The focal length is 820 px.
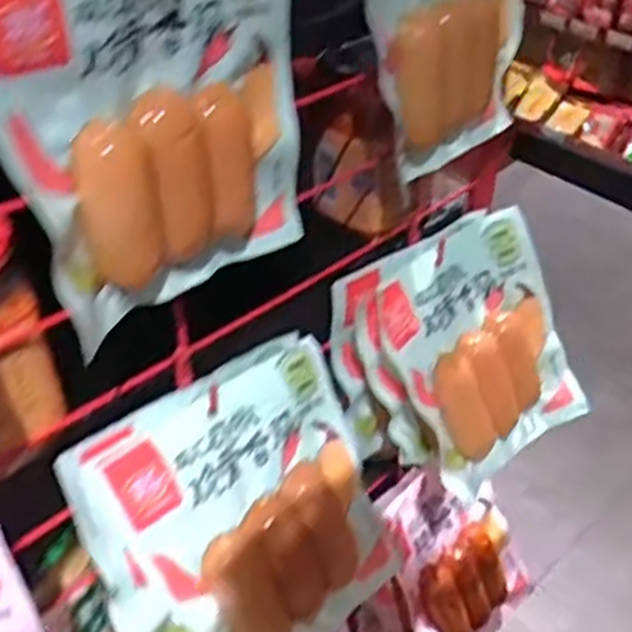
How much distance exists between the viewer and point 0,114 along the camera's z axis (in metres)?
0.271

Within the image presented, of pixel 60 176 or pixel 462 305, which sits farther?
pixel 462 305

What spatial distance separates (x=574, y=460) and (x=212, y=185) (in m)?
1.728

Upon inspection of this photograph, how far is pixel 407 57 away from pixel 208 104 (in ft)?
0.379

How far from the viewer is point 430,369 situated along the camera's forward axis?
47.7 cm

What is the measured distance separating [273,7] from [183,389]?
0.596 feet

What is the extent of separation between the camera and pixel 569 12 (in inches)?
103.02

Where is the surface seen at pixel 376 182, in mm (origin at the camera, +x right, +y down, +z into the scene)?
(35, -78, 475)

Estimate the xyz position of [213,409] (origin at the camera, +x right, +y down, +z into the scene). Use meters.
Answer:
(-0.048, 0.044, 0.402)

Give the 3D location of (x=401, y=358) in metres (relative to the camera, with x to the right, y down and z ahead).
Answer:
(0.049, 0.024, 0.469)

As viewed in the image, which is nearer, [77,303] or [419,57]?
[77,303]

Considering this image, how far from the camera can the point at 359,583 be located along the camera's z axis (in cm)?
45.2

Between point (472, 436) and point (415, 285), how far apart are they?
101mm

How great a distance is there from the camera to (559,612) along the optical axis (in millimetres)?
1627

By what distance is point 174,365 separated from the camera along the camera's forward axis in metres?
0.399

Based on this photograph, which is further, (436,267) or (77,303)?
(436,267)

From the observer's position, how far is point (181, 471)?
394 mm

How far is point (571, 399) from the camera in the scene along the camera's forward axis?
535 mm

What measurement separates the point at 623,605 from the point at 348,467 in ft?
4.674

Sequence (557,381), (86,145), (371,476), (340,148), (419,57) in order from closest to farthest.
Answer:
(86,145)
(419,57)
(340,148)
(557,381)
(371,476)

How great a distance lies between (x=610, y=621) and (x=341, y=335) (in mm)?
1393

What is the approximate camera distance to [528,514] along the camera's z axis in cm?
184.9

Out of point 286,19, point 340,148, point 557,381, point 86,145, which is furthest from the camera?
point 557,381
